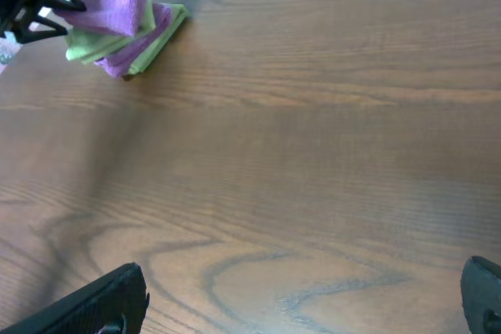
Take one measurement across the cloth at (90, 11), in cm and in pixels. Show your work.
True size ≈ 12.6 cm
Edges: (54, 11), (142, 11)
Size in pixels = 142 - 54 = 88 px
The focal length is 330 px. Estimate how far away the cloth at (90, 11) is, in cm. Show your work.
Distance = focal length * true size / size in pixels = 330 * 12.6 / 88 = 47.2 cm
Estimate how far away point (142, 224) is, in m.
0.406
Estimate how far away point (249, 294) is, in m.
0.315
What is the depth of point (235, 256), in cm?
34.0
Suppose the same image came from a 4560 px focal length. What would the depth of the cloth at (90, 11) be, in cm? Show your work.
Distance = focal length * true size / size in pixels = 4560 * 12.6 / 88 = 652.9 cm
